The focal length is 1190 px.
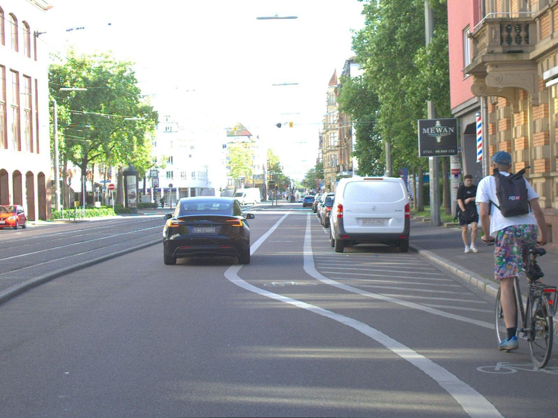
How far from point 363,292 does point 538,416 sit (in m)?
10.5

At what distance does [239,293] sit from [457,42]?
30.2m

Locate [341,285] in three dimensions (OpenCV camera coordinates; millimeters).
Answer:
(1057, 1287, 20380)

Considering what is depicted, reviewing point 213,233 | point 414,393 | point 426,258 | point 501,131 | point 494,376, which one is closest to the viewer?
point 414,393

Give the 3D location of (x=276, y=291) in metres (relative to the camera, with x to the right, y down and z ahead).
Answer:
(-0.04, 1.33, 19.35)

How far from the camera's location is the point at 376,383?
10005 mm

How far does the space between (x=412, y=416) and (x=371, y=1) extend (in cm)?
6455

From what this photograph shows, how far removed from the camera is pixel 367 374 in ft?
34.5

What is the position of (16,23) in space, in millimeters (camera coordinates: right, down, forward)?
(-17263, -12138, 78383)

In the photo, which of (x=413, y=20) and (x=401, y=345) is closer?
(x=401, y=345)

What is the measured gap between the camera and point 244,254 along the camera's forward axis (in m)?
24.4

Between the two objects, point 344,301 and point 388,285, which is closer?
point 344,301

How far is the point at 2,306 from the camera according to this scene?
15.8 meters

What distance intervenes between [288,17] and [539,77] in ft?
72.2

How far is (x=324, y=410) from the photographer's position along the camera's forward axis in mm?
8655

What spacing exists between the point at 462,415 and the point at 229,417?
1.68 metres

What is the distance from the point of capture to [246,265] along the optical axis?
86.8 feet

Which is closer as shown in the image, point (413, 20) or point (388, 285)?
point (388, 285)

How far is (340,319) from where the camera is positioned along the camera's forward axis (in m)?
15.1

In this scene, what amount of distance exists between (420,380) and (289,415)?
6.67ft

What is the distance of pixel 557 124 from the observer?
1052 inches

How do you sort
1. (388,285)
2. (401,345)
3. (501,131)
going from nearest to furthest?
(401,345) → (388,285) → (501,131)

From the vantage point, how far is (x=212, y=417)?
332 inches
